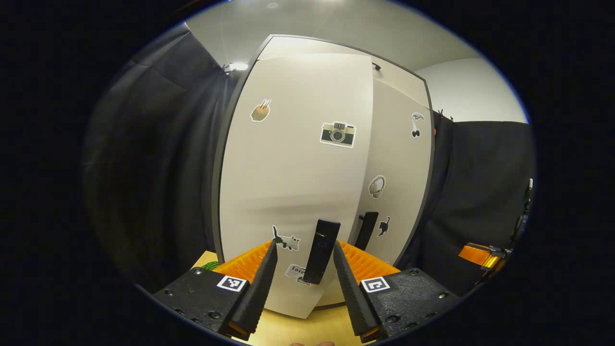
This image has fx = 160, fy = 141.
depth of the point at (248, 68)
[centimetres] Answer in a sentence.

The z-distance from the camera to the point at (248, 68) is 17.0 cm.

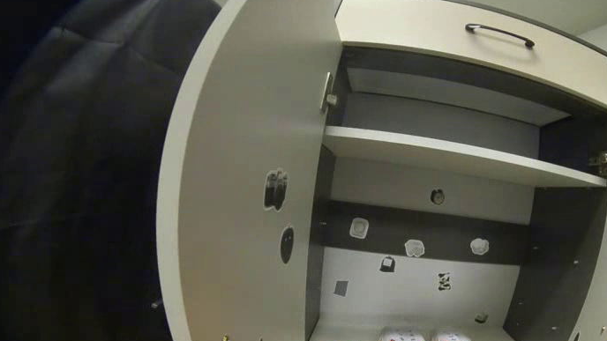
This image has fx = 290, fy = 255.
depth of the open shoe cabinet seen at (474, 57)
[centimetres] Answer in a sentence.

The z-distance from the camera to the open shoe cabinet seen at (474, 57) is 32.7 cm.

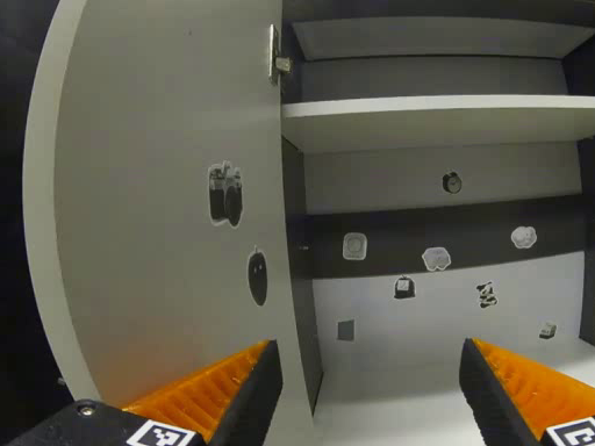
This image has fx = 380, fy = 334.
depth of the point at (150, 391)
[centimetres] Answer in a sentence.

The z-distance from the camera to the point at (150, 391) is 11.0 cm.

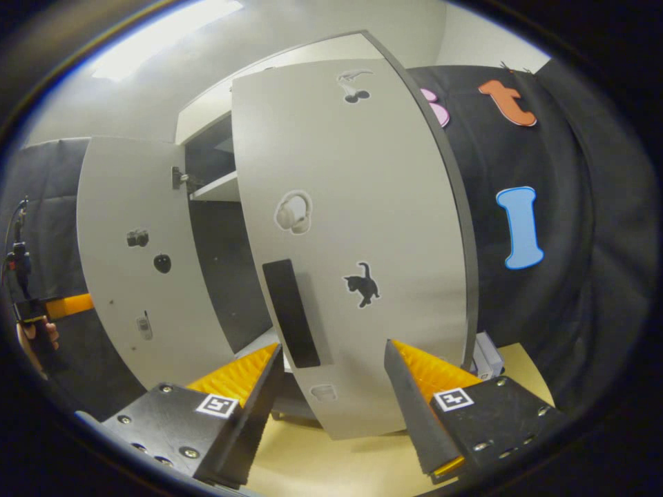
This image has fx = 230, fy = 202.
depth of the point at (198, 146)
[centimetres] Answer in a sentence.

The z-distance from the camera to the point at (198, 146) is 45.2 cm.

